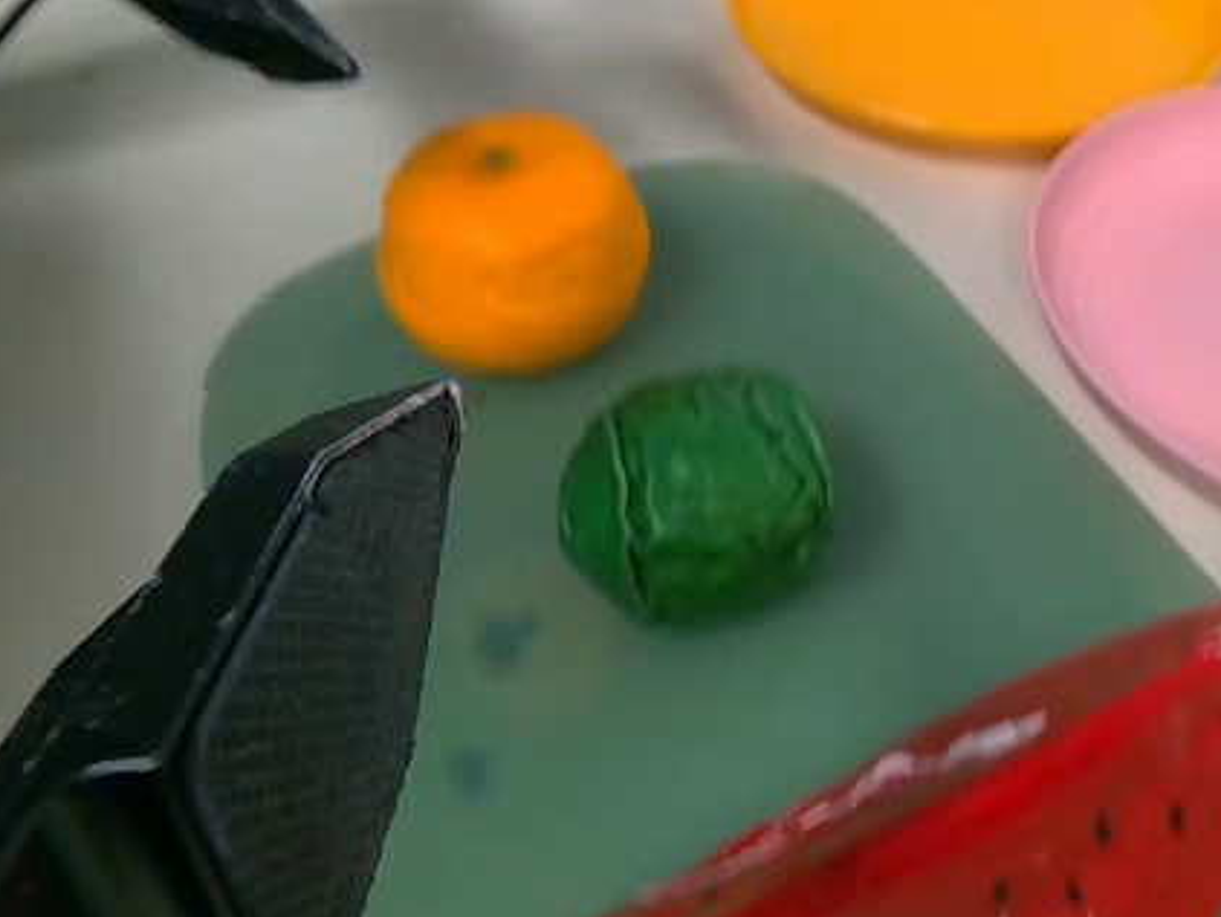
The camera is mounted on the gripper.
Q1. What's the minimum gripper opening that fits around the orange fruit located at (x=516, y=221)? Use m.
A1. 0.068 m

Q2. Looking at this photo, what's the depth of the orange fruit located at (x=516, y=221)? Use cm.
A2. 27.8 cm

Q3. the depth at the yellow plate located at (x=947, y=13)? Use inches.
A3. 18.3 in

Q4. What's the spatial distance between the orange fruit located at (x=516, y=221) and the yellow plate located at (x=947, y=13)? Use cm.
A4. 25.4 cm

